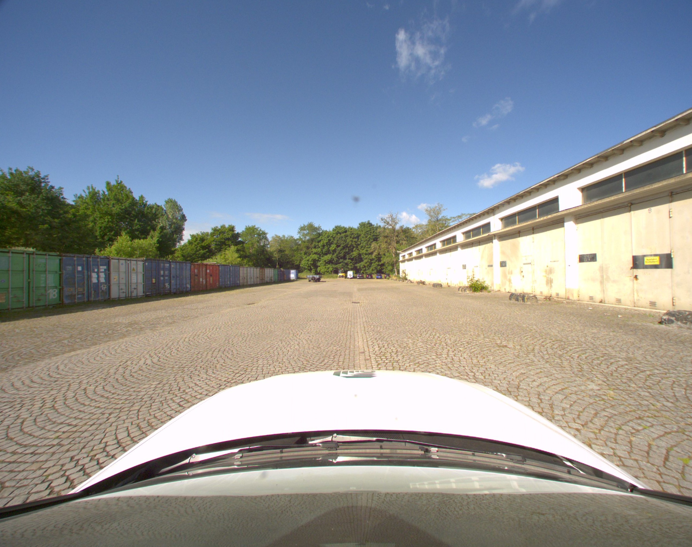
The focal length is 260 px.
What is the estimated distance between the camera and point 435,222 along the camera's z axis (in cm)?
5810

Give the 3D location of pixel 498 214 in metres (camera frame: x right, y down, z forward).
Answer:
(9.74, -3.71, 17.07)

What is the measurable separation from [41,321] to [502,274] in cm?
2228

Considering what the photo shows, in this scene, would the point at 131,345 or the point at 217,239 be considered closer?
the point at 131,345

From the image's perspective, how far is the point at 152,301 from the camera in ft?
49.7

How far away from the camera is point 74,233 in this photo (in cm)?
2939

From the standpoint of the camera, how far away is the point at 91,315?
34.0 feet

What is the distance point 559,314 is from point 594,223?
17.2 feet

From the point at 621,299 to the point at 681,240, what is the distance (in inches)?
102

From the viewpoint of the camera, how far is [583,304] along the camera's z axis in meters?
10.1

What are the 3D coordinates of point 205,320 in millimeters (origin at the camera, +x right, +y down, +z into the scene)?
(-5124, 1698, 9155)

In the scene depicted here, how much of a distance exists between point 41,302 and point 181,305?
531 cm

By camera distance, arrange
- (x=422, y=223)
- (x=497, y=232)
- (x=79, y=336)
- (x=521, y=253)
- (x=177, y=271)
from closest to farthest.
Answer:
(x=79, y=336) → (x=521, y=253) → (x=497, y=232) → (x=177, y=271) → (x=422, y=223)

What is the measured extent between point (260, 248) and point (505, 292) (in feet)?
236

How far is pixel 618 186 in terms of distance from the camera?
9571mm

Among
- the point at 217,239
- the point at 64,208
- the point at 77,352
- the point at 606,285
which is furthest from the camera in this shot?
the point at 217,239

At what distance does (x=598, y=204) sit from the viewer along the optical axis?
10121 mm

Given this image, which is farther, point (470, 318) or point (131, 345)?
point (470, 318)

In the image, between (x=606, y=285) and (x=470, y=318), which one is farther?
(x=606, y=285)

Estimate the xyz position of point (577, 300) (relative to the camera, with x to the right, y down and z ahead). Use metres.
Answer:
(9.84, 1.21, 11.27)

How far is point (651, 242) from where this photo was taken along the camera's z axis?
8.46 m

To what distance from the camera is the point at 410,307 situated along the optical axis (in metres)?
11.0

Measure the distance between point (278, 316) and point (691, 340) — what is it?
33.3 ft
